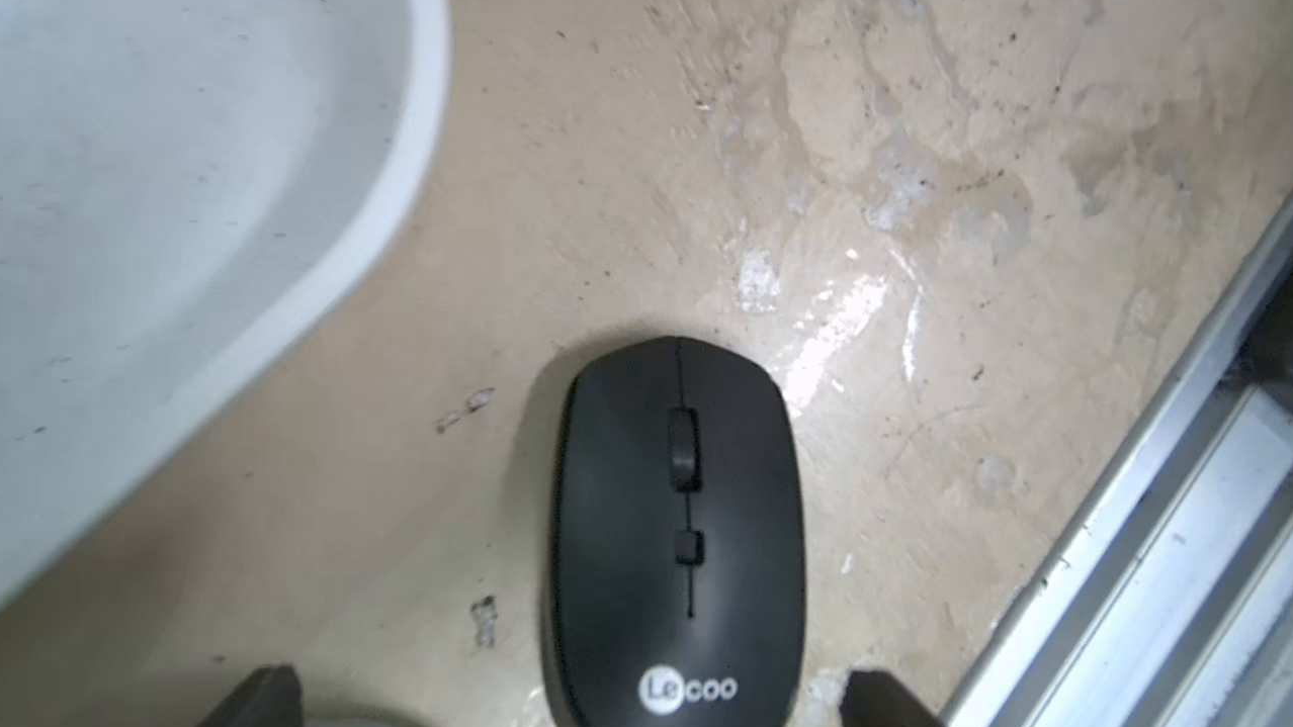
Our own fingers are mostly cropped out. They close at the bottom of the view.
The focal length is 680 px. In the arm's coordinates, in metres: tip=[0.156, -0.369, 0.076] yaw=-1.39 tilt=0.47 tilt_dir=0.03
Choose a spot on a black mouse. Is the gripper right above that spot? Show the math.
Black mouse: at (681, 524)
Spot straight below the gripper: (564, 588)
Gap right in the picture ≈ 0.024 m
Gap up in the picture ≈ 0.011 m
Picture right, in the arm's axes = (cos(yaw), sin(yaw)) = (cos(-1.39), sin(-1.39)) = (0.180, -0.984)
Picture up, in the arm's axes = (-sin(yaw), cos(yaw)) = (0.984, 0.180)
Move = gap right × picture right + gap up × picture up = 0.024 × (0.180, -0.984) + 0.011 × (0.984, 0.180) = (0.015, -0.022) m
New position = tip + move = (0.156, -0.369) + (0.015, -0.022) = (0.171, -0.391) m
Distance to move = √(0.015² + (-0.022)²) = 0.027 m
Lined up (within 0.02 m)? 0.027 ≥ 0.02, so no
